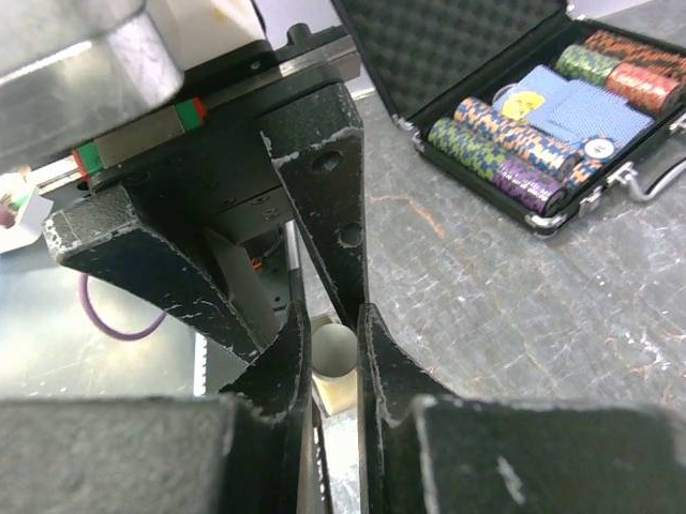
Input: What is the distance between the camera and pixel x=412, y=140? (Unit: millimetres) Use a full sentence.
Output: Seen from the camera, pixel x=412, y=140 lies at a depth of 614 millimeters.
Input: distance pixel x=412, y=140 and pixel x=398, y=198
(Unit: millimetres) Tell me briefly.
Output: The 3D distance between pixel x=412, y=140 and pixel x=398, y=198 comes to 100 millimeters.
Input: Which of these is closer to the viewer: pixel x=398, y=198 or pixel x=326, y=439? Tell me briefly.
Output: Depth-wise, of pixel x=398, y=198 and pixel x=326, y=439, the nearer is pixel x=326, y=439.
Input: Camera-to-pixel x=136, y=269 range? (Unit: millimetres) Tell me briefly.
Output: The z-distance from the camera to pixel x=136, y=269 is 111 millimeters.
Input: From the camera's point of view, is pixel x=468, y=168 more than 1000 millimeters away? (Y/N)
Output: N
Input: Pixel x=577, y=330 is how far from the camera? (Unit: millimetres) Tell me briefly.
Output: The camera depth at pixel x=577, y=330 is 419 millimeters.
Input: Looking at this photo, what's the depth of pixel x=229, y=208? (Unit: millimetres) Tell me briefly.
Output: The photo places pixel x=229, y=208 at a depth of 146 millimeters.
